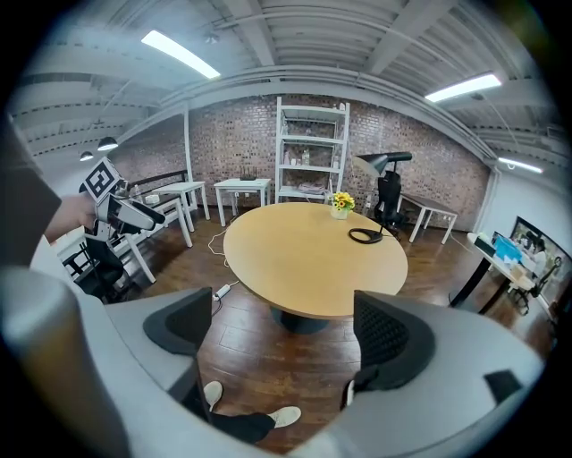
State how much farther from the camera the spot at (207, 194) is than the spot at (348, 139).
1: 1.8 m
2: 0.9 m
2

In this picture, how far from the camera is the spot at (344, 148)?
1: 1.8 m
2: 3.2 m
1

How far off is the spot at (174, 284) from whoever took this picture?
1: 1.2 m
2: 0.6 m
1

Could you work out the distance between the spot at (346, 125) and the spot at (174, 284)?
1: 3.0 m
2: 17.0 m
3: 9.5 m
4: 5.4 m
1

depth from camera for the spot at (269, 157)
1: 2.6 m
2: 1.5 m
1

